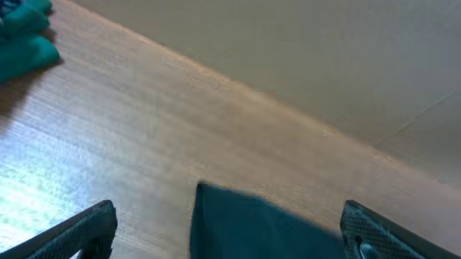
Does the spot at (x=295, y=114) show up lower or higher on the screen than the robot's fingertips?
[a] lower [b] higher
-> b
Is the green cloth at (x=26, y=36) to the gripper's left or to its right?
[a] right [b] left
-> b
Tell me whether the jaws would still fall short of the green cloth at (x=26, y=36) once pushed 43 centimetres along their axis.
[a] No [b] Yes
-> a
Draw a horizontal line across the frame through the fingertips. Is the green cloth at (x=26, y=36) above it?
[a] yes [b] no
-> a
